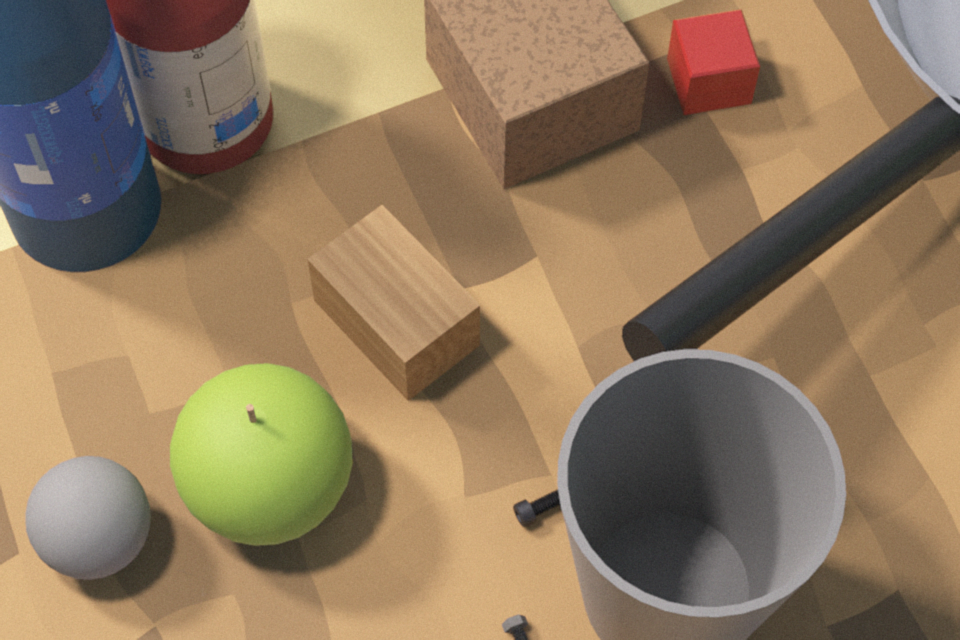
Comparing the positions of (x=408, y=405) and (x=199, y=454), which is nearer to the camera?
(x=199, y=454)

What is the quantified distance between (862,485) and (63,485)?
0.935 feet

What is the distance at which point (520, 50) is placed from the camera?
707 mm

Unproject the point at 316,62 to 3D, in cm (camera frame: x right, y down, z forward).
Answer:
(-6.7, -10.6, 76.6)

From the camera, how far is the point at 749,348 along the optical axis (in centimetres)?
70.4

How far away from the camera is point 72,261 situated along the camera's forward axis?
2.329 ft

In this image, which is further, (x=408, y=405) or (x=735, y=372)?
(x=408, y=405)

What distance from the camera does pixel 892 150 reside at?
68.4 cm

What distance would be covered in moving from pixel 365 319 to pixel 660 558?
13.6 cm

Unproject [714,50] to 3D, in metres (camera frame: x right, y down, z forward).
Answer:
(0.092, -0.106, 0.732)

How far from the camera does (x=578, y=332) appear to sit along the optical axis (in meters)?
0.707

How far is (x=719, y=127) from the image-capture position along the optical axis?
2.458ft

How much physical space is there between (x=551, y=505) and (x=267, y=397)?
112 millimetres

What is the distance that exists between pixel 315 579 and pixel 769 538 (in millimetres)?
161

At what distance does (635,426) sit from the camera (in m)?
0.612

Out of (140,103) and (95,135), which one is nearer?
(95,135)

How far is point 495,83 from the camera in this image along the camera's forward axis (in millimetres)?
700

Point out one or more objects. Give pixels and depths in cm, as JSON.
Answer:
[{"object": "box", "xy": [536, 78], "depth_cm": 70.1}, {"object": "cup", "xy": [696, 496], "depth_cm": 65.6}]
